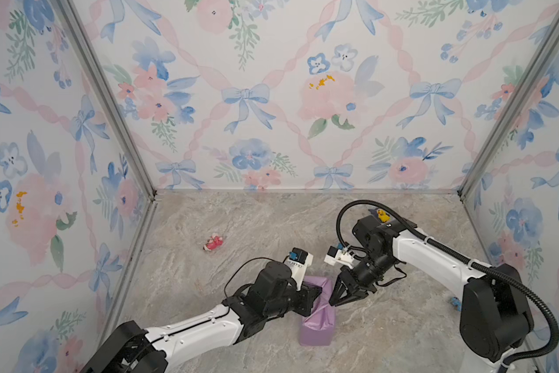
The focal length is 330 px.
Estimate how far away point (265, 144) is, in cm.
112.8
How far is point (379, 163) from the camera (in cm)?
119.8
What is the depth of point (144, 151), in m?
1.138
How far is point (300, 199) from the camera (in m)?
1.226
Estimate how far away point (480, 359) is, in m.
0.545
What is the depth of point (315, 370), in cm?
84.1
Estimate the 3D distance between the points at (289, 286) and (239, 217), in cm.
48.0
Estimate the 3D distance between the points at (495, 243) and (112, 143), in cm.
131.0
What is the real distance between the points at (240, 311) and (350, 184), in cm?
77.5
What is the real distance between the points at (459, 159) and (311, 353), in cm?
86.3
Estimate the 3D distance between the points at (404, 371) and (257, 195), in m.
0.755
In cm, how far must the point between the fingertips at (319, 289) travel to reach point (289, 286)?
10.9
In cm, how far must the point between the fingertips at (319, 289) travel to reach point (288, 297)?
13.4
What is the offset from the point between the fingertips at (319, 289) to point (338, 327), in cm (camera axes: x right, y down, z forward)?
6.0, 11.9, 7.8
